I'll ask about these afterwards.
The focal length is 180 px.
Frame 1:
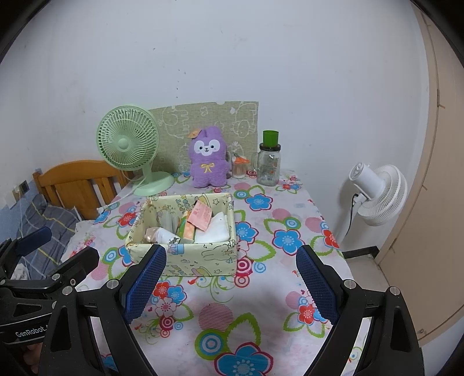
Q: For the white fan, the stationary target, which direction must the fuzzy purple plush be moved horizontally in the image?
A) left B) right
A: B) right
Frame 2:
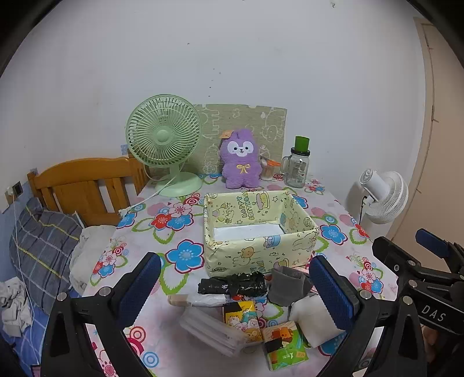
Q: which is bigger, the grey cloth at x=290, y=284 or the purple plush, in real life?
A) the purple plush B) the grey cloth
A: A) the purple plush
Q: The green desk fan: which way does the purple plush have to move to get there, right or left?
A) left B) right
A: A) left
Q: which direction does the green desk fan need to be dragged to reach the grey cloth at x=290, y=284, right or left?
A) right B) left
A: A) right
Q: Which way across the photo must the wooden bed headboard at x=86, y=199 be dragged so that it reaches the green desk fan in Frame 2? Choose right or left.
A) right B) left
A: A) right
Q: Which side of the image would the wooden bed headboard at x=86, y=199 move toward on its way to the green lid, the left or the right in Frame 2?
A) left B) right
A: B) right
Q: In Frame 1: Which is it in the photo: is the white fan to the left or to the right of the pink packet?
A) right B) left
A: A) right
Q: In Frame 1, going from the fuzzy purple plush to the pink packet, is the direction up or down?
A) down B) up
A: A) down
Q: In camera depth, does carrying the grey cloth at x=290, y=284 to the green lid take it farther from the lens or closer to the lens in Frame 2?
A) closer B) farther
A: B) farther
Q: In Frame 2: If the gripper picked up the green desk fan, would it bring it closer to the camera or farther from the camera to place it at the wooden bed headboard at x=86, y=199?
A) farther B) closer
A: A) farther
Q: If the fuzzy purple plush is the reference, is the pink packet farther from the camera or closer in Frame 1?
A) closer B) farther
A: A) closer
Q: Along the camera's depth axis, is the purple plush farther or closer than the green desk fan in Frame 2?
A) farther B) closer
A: A) farther
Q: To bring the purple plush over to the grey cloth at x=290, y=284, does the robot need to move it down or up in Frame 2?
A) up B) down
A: B) down
